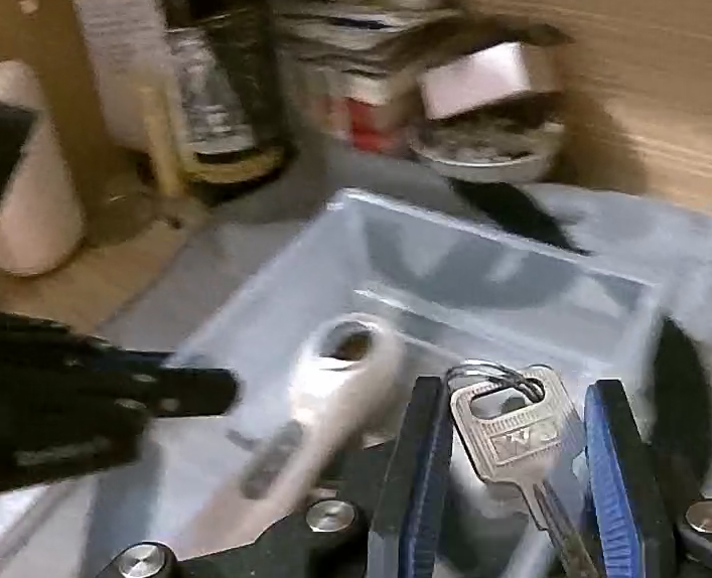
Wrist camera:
Which lies at a shorter distance from the camera: the silver key at (515,438) or the bin at (489,287)? Answer: the silver key
Roughly how far is the silver key at (515,438) from the point at (532,124) in the actual scene? Answer: ~13.0 in
What's the length of the vector from the bin at (489,287) to the point at (649,320)? Answer: ~3.3 in
How much extra distance from the camera does the point at (659,113) have compared with the point at (707,448)? Answer: ~5.4 in
